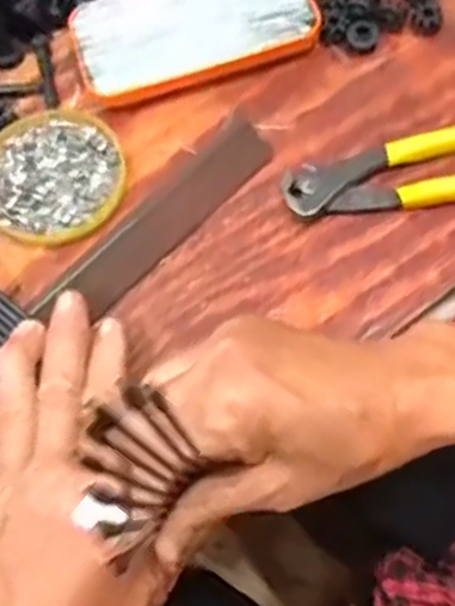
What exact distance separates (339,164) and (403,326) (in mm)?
103

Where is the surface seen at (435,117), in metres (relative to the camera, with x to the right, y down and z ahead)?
(0.122, -0.109, 0.451)

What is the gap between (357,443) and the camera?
29.9 cm

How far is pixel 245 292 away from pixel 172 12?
0.190 meters

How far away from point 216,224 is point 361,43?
0.491 ft

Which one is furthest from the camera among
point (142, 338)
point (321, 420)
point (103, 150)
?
point (103, 150)

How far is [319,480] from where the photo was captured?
11.92 inches

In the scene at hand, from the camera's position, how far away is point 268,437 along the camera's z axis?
0.955 feet

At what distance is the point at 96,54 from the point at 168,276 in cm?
15.0

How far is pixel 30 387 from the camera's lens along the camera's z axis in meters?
0.370

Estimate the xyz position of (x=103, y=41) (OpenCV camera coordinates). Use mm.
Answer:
(-74, -158, 474)

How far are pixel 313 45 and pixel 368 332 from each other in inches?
7.29

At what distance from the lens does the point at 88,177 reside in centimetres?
45.2

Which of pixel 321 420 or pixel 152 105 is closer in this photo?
pixel 321 420

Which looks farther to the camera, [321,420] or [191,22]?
[191,22]

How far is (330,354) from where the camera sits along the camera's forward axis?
31.2 centimetres

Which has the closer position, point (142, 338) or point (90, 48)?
point (142, 338)

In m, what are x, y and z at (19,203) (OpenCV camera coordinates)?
(-0.118, -0.057, 0.450)

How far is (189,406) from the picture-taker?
0.293m

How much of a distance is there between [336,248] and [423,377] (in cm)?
12.9

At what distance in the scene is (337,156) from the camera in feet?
1.453

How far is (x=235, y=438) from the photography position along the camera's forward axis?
289 millimetres

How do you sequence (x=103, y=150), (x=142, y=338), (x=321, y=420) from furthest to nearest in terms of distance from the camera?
(x=103, y=150) > (x=142, y=338) > (x=321, y=420)
